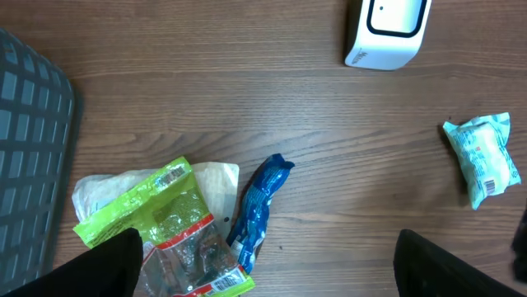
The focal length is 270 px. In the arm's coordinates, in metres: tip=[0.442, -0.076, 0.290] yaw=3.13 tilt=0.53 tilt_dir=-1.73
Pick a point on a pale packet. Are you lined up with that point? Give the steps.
Pale packet: at (216, 183)
Spot straight below the gripper: (246, 185)
Offset right in the picture ≈ -0.043 m
Offset up in the picture ≈ 0.005 m
Picture right, in the arm's axes = (cos(yaw), sin(yaw)) = (cos(3.13), sin(3.13)) = (-1.000, 0.012)
Picture up, in the arm's axes = (-sin(yaw), cos(yaw)) = (-0.012, -1.000)
Move = offset right × picture right + offset up × picture up = -0.043 × (-1.000, 0.012) + 0.005 × (-0.012, -1.000) = (0.043, -0.006) m
New position = tip + move = (0.442, -0.076) + (0.043, -0.006) = (0.485, -0.082) m
Distance to move = √(0.043² + (-0.006)²) = 0.043 m
Lined up (within 0.02 m)? 0.043 ≥ 0.02, so no
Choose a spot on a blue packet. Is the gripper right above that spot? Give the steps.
Blue packet: at (258, 206)
Spot straight below the gripper: (246, 185)
Offset right in the picture ≈ 0.015 m
Offset up in the picture ≈ -0.024 m
Picture right, in the arm's axes = (cos(yaw), sin(yaw)) = (cos(3.13), sin(3.13)) = (-1.000, 0.012)
Picture up, in the arm's axes = (-sin(yaw), cos(yaw)) = (-0.012, -1.000)
Move = offset right × picture right + offset up × picture up = 0.015 × (-1.000, 0.012) + (-0.024) × (-0.012, -1.000) = (-0.015, 0.024) m
New position = tip + move = (0.442, -0.076) + (-0.015, 0.024) = (0.427, -0.052) m
Distance to move = √((-0.015)² + 0.024²) = 0.028 m
Lined up (within 0.02 m)? 0.028 ≥ 0.02, so no
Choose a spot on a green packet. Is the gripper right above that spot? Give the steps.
Green packet: at (156, 210)
Spot straight below the gripper: (246, 185)
Offset right in the picture ≈ -0.108 m
Offset up in the picture ≈ -0.025 m
Picture right, in the arm's axes = (cos(yaw), sin(yaw)) = (cos(3.13), sin(3.13)) = (-1.000, 0.012)
Picture up, in the arm's axes = (-sin(yaw), cos(yaw)) = (-0.012, -1.000)
Move = offset right × picture right + offset up × picture up = -0.108 × (-1.000, 0.012) + (-0.025) × (-0.012, -1.000) = (0.108, 0.024) m
New position = tip + move = (0.442, -0.076) + (0.108, 0.024) = (0.550, -0.052) m
Distance to move = √(0.108² + 0.024²) = 0.111 m
Lined up (within 0.02 m)? 0.111 ≥ 0.02, so no
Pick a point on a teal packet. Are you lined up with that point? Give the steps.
Teal packet: at (484, 158)
Spot straight below the gripper: (246, 185)
Offset right in the picture ≈ 0.328 m
Offset up in the picture ≈ 0.042 m
Picture right, in the arm's axes = (cos(yaw), sin(yaw)) = (cos(3.13), sin(3.13)) = (-1.000, 0.012)
Picture up, in the arm's axes = (-sin(yaw), cos(yaw)) = (-0.012, -1.000)
Move = offset right × picture right + offset up × picture up = 0.328 × (-1.000, 0.012) + 0.042 × (-0.012, -1.000) = (-0.329, -0.038) m
New position = tip + move = (0.442, -0.076) + (-0.329, -0.038) = (0.113, -0.114) m
Distance to move = √((-0.329)² + (-0.038)²) = 0.331 m
Lined up (within 0.02 m)? 0.331 ≥ 0.02, so no
